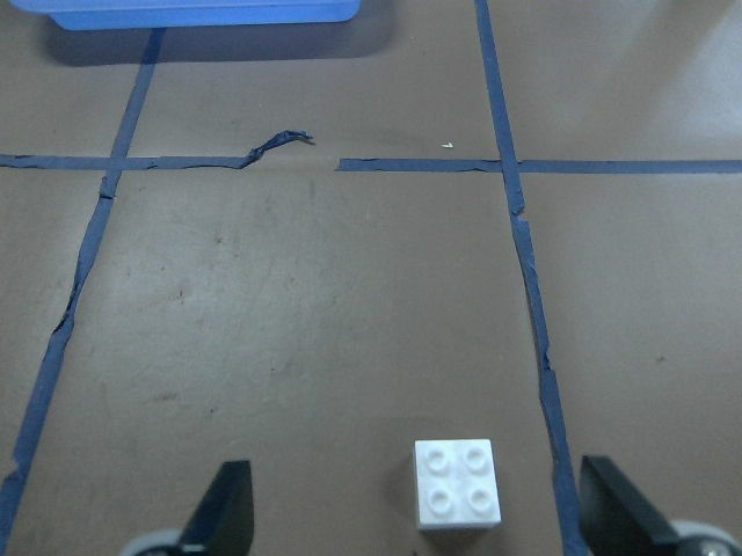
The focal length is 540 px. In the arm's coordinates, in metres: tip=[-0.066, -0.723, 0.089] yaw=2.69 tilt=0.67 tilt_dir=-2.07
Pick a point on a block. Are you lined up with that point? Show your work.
Block: at (455, 469)
Where the gripper would land if lowered vertically: (396, 515)
Error right in the picture ≈ 0.022 m
Error up in the picture ≈ 0.014 m
Picture right, in the arm's axes = (cos(yaw), sin(yaw)) = (cos(2.69), sin(2.69)) = (-0.900, 0.436)
Picture up, in the arm's axes = (-sin(yaw), cos(yaw)) = (-0.436, -0.900)
Move = error right * picture right + error up * picture up = 0.022 * (-0.900, 0.436) + 0.014 * (-0.436, -0.900) = (-0.026, -0.003) m
Goal = tip + move = (-0.066, -0.723) + (-0.026, -0.003) = (-0.092, -0.726) m
Length of the move = sqrt((-0.026)^2 + (-0.003)^2) = 0.026 m
Lined up (within 0.02 m)? 0.026 >= 0.02, so no
